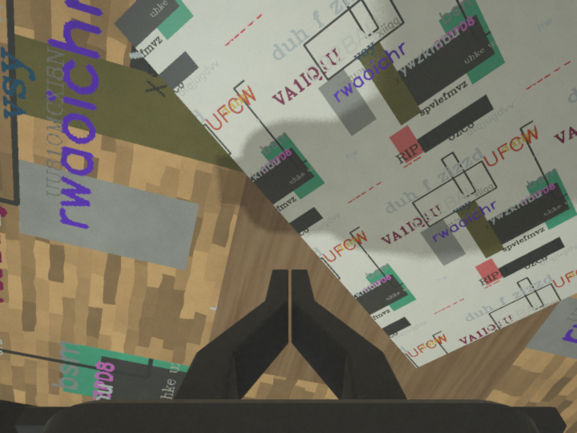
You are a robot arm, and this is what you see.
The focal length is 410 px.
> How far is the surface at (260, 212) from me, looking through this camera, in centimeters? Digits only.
24.7
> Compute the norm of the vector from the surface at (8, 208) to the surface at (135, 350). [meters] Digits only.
0.132
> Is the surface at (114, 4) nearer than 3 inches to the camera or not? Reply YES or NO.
NO
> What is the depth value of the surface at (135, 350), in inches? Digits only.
12.1
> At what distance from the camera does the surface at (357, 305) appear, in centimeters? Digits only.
28.3
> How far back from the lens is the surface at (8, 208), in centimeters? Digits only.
24.8
